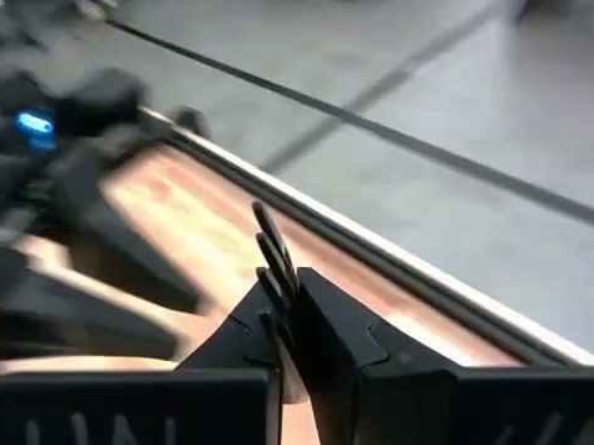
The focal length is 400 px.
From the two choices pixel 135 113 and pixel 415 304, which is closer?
pixel 135 113

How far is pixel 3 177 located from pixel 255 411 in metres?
0.152

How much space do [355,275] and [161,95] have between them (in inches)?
96.55

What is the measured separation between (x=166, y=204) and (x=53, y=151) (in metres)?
0.402

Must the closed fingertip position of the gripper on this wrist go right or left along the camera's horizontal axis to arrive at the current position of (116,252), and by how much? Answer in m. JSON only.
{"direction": "left", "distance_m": 0.068}

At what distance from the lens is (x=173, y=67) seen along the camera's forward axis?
2.780m

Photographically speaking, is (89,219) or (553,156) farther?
(553,156)

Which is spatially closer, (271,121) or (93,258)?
(93,258)

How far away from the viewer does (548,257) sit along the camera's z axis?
4.594 feet

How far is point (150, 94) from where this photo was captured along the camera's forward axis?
101.12 inches

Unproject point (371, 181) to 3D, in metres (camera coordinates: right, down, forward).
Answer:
(0.313, -0.177, 1.751)

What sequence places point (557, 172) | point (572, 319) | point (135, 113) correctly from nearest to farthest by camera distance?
point (135, 113) < point (572, 319) < point (557, 172)

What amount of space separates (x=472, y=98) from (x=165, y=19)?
8.968 ft

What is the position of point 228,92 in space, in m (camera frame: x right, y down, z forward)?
(-0.422, -0.797, 2.431)

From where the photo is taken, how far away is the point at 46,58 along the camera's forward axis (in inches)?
128.40

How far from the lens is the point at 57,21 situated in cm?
382.4

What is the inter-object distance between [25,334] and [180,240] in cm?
37.5

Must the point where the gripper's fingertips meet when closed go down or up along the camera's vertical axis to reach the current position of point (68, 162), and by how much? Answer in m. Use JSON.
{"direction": "up", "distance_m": 0.040}

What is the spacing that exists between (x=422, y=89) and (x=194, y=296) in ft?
7.385

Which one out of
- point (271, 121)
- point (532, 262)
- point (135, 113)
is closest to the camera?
point (135, 113)

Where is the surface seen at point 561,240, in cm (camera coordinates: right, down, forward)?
(89.0, 6.0, 144.3)

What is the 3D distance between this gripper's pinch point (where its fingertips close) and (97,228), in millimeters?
84

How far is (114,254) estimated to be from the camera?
0.147 m

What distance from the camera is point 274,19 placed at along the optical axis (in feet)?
10.045

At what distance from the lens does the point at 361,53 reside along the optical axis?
2510 millimetres

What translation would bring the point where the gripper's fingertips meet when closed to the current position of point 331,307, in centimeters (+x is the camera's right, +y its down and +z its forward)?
(0.6, -0.1, -2.8)

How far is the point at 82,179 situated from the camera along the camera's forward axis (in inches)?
5.80
